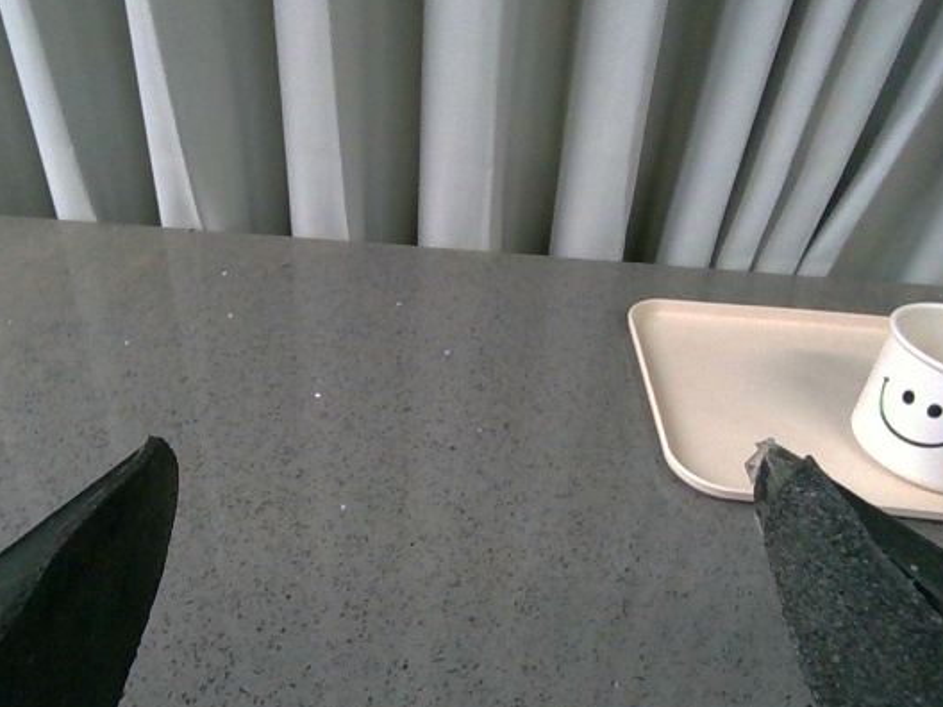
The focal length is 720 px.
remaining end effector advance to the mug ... 25.0 cm
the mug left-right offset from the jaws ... right 29.3 cm
